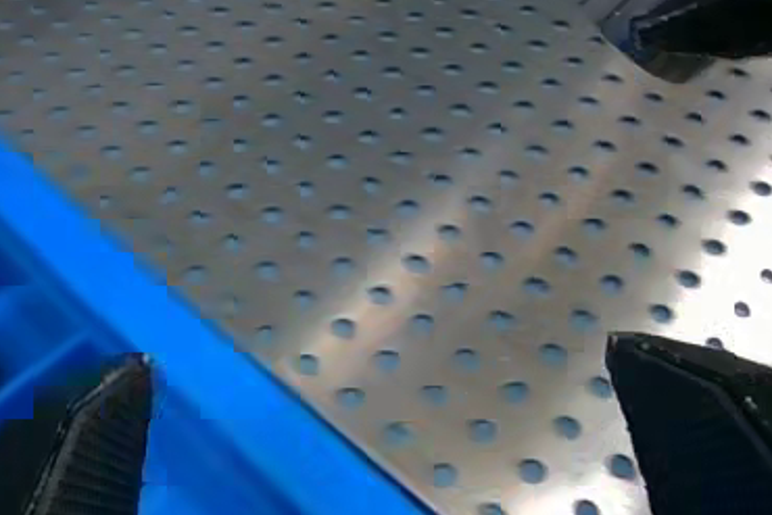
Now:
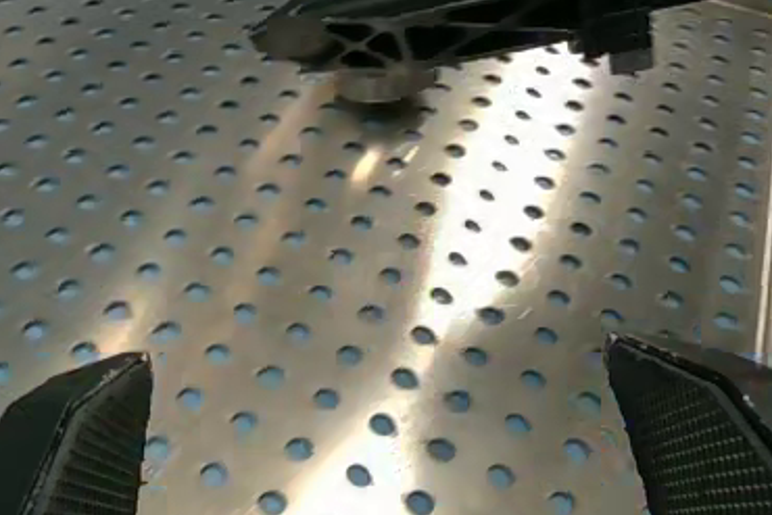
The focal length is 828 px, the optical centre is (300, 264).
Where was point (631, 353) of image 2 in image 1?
on the gripper
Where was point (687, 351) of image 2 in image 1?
on the gripper
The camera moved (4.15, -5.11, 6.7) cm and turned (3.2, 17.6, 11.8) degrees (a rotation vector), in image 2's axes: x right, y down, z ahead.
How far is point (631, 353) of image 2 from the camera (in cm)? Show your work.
Match in image 1: it moves with the camera, so can't triangulate
Depth by eye: about 9.8 cm
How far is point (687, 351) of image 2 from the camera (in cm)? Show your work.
Match in image 1: it moves with the camera, so can't triangulate
Depth by eye: about 9.1 cm
